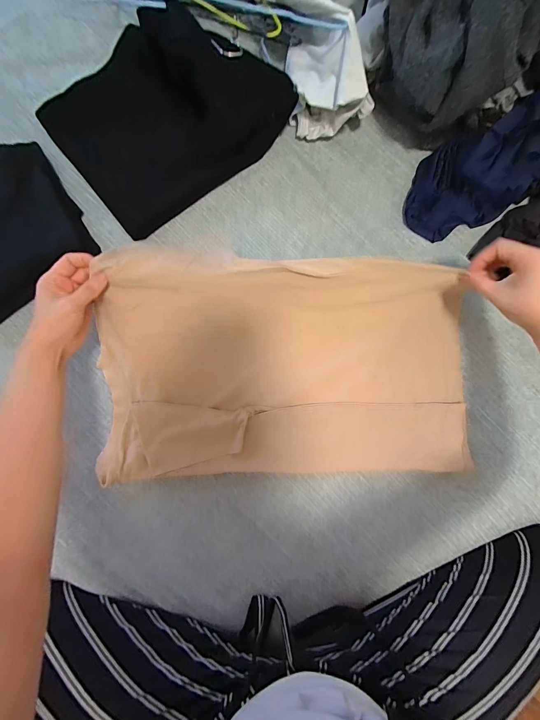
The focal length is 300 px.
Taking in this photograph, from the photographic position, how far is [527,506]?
456 mm

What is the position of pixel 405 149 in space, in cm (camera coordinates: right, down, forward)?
(22.2, -34.6, 48.5)

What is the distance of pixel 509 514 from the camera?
1.506 feet

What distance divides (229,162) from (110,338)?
1.079 feet

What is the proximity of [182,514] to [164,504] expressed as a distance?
3.3cm

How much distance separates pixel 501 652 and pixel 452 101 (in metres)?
0.721

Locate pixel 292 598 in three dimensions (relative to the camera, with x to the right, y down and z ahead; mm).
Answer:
(35, 366, 454)

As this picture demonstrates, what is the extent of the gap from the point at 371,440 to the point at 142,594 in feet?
1.390

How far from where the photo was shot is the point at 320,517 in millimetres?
457

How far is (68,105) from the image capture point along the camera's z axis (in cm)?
47.4

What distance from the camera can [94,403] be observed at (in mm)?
464

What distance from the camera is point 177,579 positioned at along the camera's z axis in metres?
0.456

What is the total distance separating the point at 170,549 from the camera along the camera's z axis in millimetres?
457

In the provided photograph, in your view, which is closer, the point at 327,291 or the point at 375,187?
the point at 327,291

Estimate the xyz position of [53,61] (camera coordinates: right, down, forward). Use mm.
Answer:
(-364, -503, 498)

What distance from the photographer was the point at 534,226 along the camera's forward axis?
459 millimetres

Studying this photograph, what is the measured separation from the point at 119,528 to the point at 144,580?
8.8 centimetres

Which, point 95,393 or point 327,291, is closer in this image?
point 327,291

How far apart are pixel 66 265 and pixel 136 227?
142mm

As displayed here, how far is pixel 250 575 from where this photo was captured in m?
0.456

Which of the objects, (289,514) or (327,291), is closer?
(327,291)
